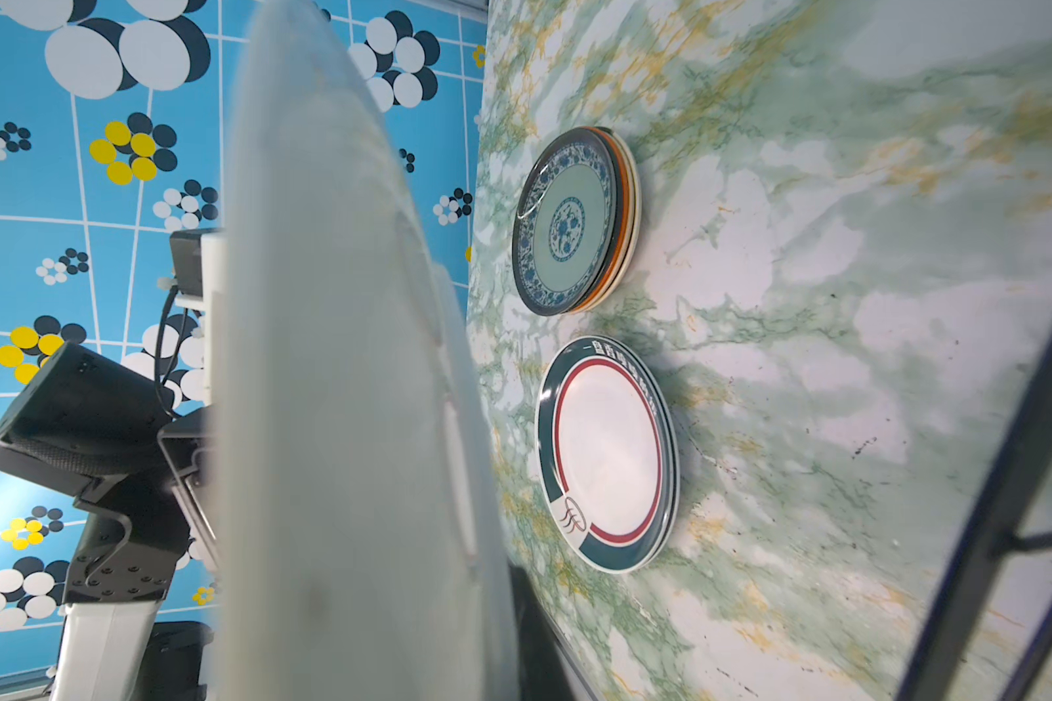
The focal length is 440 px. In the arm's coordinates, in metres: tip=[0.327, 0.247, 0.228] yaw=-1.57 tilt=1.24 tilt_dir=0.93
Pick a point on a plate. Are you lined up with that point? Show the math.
Plate: at (605, 425)
Going straight down, the gripper lands at: (958, 511)
Offset right in the picture ≈ -0.198 m
Offset up in the picture ≈ 0.027 m
Picture right, in the arm's axes = (cos(yaw), sin(yaw)) = (cos(-1.57), sin(-1.57)) = (0.001, -1.000)
Picture up, in the arm's axes = (-sin(yaw), cos(yaw)) = (1.000, 0.001)
Move = offset right × picture right + offset up × picture up = -0.198 × (0.001, -1.000) + 0.027 × (1.000, 0.001) = (0.027, 0.198) m
New position = tip + move = (0.327, 0.247) + (0.027, 0.198) = (0.354, 0.445) m
Distance to move = √(0.027² + 0.198²) = 0.200 m
Lined up (within 0.02 m)? 0.200 ≥ 0.02, so no
